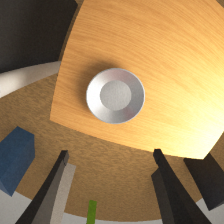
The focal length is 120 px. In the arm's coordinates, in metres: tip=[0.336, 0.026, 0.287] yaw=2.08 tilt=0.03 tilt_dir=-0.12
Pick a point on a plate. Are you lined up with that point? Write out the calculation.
Plate: at (115, 95)
Going straight down, the gripper lands at: (111, 92)
Error right in the image: about 0.010 m
Error up in the image: about -0.009 m
Image right, in the arm's axes = (cos(yaw), sin(yaw)) = (cos(2.08), sin(2.08)) = (-0.487, 0.873)
Image up, in the arm's axes = (-sin(yaw), cos(yaw)) = (-0.873, -0.487)
Move = error right * image right + error up * image up = 0.010 * (-0.487, 0.873) + (-0.009) * (-0.873, -0.487) = (0.003, 0.013) m
Goal = tip + move = (0.336, 0.026) + (0.003, 0.013) = (0.339, 0.039) m
Distance to move = sqrt(0.003^2 + 0.013^2) = 0.013 m
Lined up (within 0.02 m)? 0.013 < 0.02, so yes
